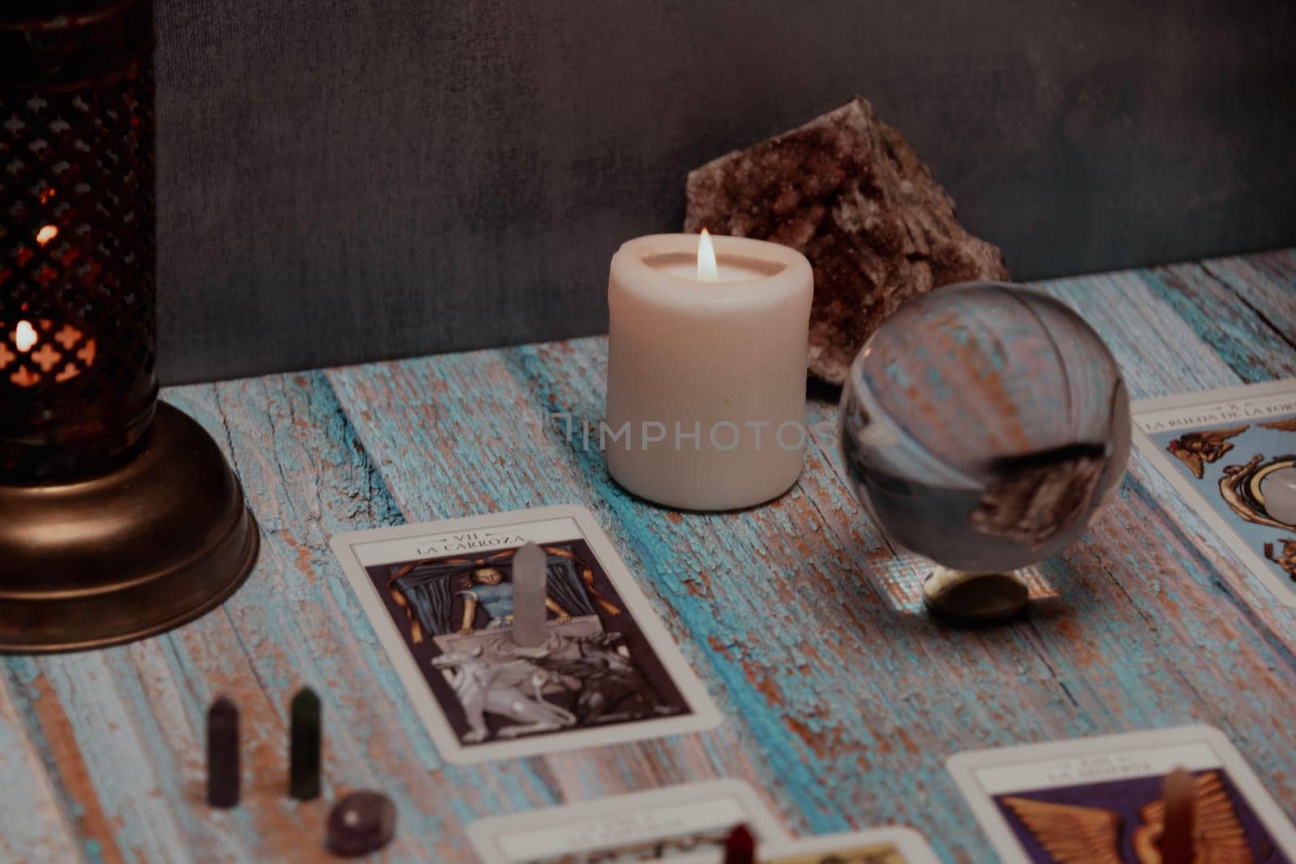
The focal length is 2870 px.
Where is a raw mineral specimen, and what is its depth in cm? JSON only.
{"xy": [846, 223], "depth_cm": 90.7}
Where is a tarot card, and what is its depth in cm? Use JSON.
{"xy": [483, 658], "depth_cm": 77.9}
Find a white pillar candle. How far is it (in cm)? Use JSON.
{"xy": [706, 369], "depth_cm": 82.2}
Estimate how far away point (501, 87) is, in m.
0.898
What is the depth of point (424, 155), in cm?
90.0
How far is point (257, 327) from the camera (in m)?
0.911
